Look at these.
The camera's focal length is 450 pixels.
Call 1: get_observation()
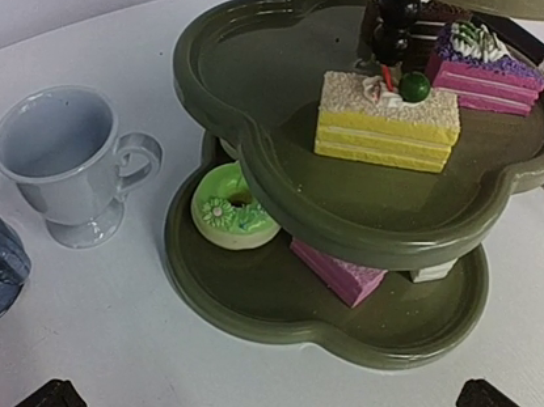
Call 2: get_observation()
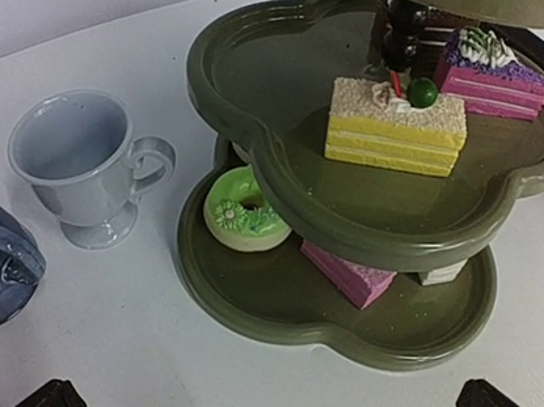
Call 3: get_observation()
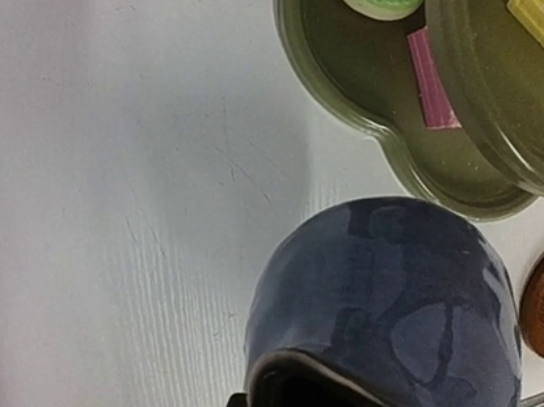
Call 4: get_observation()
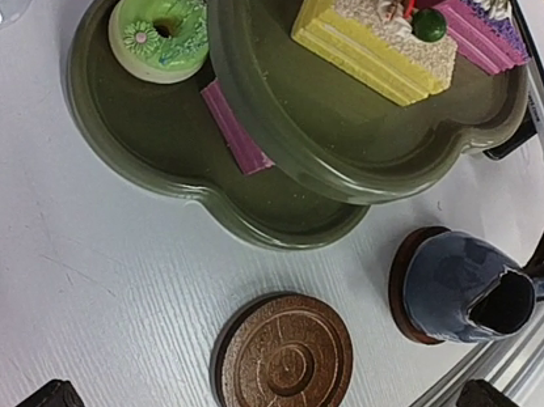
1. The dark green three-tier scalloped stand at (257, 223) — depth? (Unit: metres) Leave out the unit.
0.295
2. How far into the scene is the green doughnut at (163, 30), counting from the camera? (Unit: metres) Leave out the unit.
0.269
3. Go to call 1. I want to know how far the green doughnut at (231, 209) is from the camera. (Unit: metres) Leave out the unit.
0.310
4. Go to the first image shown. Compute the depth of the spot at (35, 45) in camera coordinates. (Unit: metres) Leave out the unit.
0.455
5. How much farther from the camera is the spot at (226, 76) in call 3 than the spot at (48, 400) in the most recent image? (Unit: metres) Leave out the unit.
0.186
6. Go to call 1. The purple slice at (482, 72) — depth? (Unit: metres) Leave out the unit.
0.226
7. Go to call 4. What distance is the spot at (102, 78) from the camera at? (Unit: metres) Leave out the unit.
0.255
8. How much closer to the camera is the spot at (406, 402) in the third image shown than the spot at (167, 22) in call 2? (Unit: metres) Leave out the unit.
0.440
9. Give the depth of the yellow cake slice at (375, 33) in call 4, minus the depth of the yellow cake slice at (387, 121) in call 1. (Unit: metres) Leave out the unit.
-0.032
